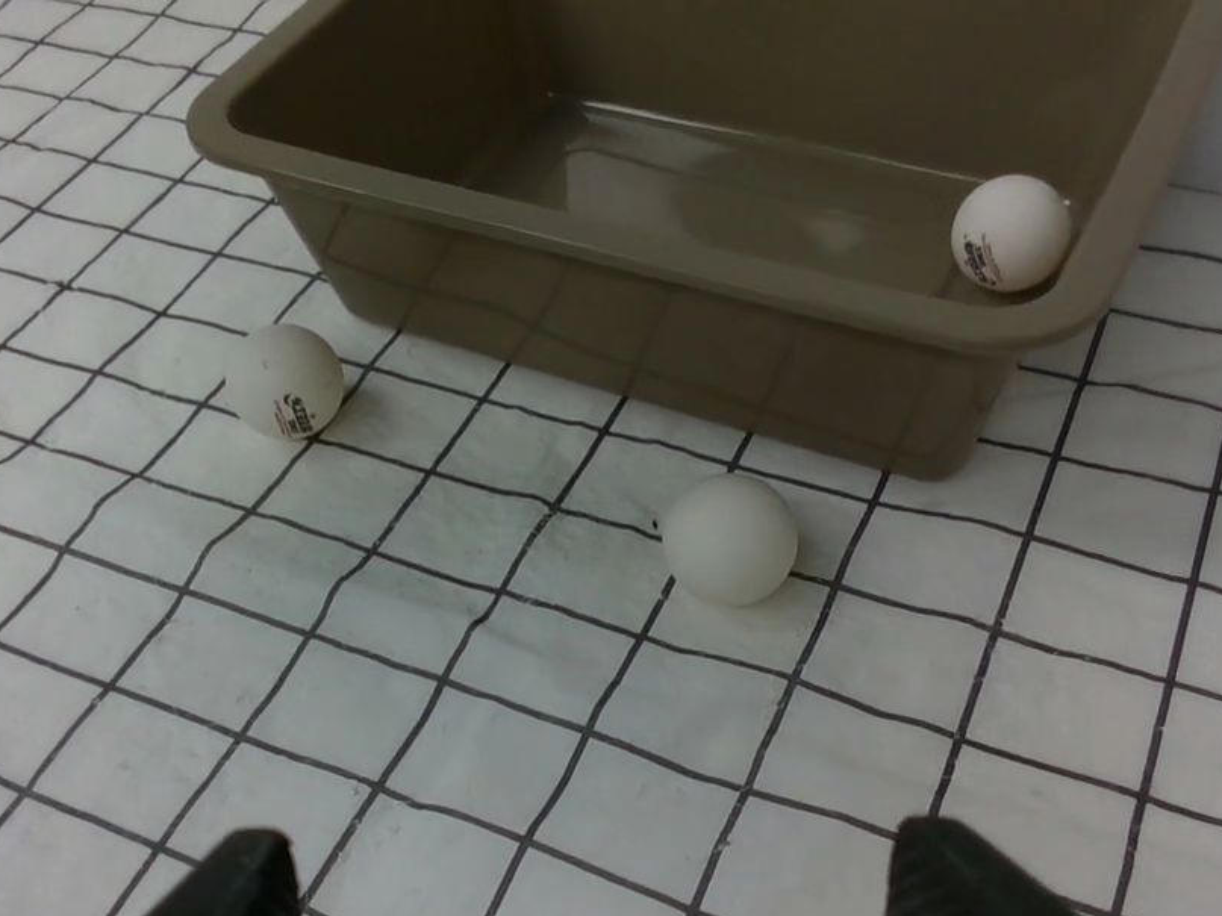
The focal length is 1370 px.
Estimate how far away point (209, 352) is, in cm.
52.6
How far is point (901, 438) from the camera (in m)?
0.43
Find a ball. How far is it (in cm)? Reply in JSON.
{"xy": [726, 524], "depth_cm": 39.7}
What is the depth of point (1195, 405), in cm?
45.9
